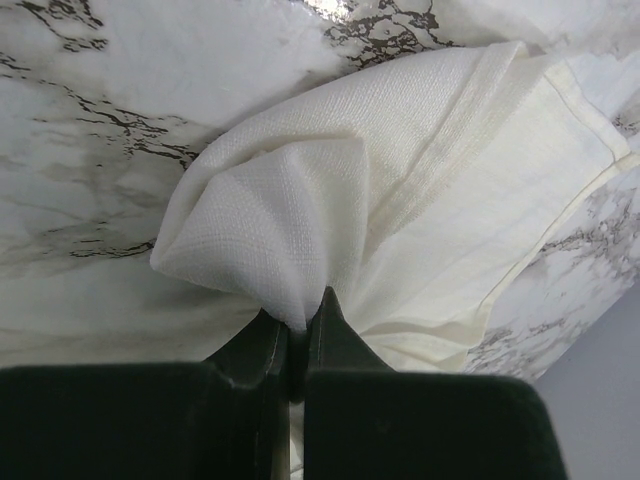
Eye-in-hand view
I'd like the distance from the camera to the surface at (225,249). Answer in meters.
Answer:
I'd say 0.106m.
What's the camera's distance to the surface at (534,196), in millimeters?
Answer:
It's about 214mm away.
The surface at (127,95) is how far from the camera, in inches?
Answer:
Approximately 3.6in.
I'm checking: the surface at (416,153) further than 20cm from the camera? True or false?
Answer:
False.
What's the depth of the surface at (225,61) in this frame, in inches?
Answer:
I'd estimate 3.8in.
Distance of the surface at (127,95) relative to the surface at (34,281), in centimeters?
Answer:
Around 5.9cm, point to point.
